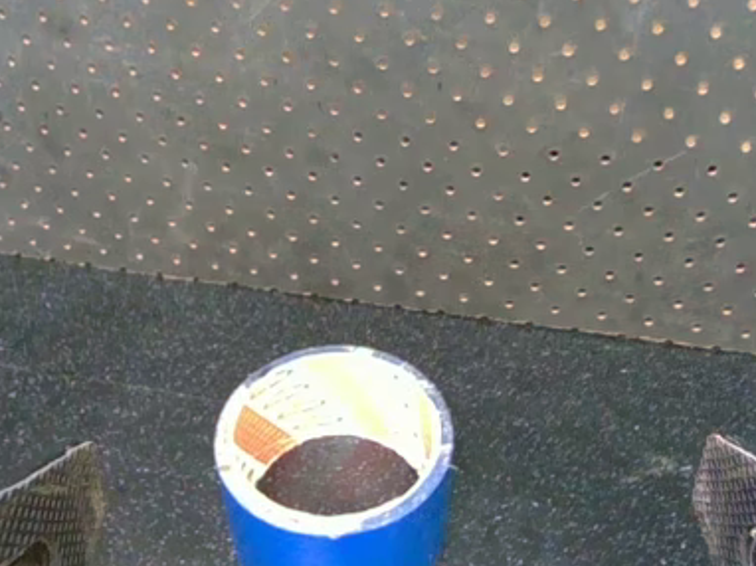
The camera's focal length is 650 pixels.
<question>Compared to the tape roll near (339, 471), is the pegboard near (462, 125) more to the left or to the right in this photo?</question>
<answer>right</answer>
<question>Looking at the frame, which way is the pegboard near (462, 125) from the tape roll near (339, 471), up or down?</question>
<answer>up</answer>
